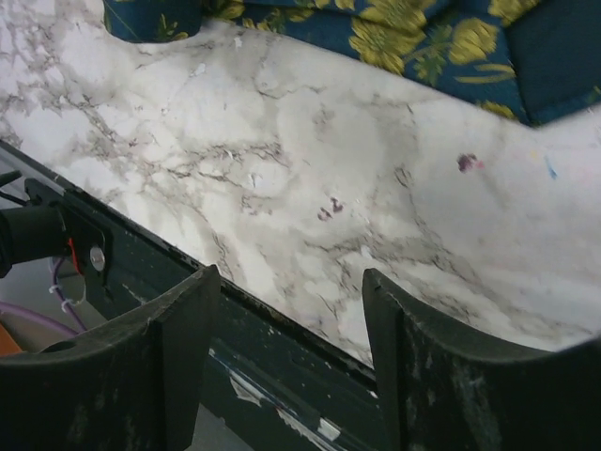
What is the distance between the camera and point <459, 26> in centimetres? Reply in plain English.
About 16.5 centimetres from the camera.
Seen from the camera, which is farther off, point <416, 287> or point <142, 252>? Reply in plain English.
It would be point <142, 252>.
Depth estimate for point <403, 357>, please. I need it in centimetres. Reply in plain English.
Approximately 8.6 centimetres.
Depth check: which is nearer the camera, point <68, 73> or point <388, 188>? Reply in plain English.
point <388, 188>
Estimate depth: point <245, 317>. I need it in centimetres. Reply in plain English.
Somewhere near 29.9 centimetres.
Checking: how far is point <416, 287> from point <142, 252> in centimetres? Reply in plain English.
approx 27.5 centimetres
